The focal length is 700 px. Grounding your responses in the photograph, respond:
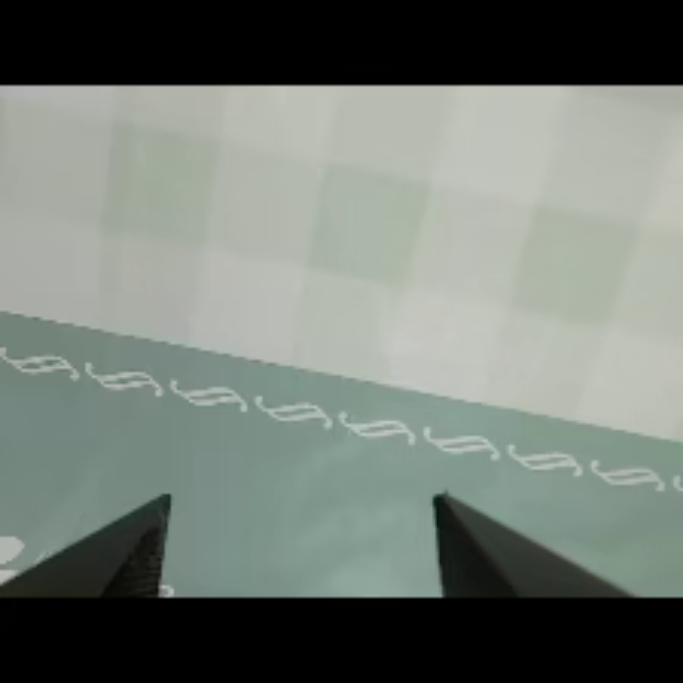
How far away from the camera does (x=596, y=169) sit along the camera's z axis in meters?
0.254

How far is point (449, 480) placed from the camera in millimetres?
290

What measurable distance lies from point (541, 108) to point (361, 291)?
3.55 inches

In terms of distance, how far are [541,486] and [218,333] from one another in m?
0.147

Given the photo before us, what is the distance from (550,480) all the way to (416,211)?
124 mm

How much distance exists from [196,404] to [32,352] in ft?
0.223

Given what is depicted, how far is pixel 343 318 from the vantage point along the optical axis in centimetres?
27.2

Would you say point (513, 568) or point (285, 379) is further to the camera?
point (285, 379)

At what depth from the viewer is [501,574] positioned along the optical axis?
0.496 ft

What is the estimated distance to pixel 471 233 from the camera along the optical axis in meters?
0.262

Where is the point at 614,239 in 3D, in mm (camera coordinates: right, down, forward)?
(119, -53, 262)

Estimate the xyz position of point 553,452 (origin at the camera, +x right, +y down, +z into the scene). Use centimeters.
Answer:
(10.5, 3.0, 28.6)

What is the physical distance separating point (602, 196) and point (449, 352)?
0.079m

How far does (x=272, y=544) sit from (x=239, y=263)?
0.392ft

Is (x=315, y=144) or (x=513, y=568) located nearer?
(x=513, y=568)

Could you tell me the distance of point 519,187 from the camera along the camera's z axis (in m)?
0.257

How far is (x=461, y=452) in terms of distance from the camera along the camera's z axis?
11.29 inches

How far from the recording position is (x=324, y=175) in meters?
0.257

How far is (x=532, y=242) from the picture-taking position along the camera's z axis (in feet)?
0.861

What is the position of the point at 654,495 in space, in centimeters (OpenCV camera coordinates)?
(14.8, 4.8, 29.1)
